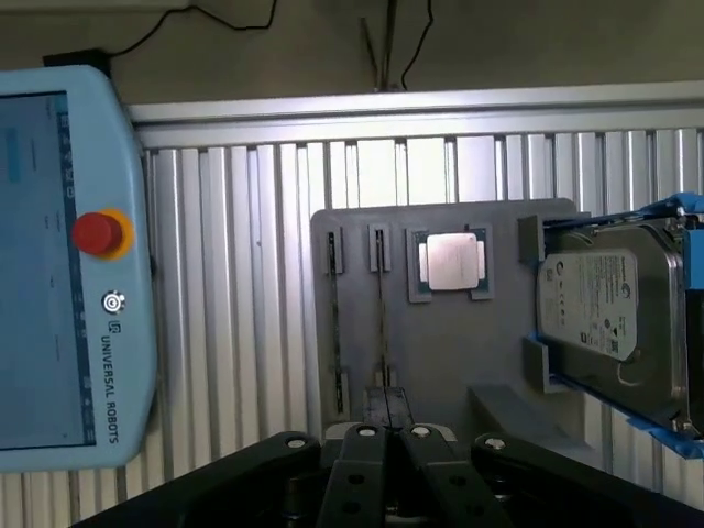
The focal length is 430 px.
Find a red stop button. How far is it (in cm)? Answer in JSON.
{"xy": [100, 233], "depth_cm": 29.2}
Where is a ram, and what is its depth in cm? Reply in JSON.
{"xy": [380, 307], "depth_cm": 34.0}
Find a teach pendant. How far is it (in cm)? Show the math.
Position in the image: (66, 330)
Opposite edges: (79, 65), (79, 469)
Apparent size = 469 − 65 = 404 px
Physical size ≈ 29.6 cm
Depth = focal length × physical size ÷ apparent size = 430 × 29.6 ÷ 404 = 31.5 cm
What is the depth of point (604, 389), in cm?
24.8
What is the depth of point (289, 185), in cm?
35.1
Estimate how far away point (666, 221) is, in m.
0.197
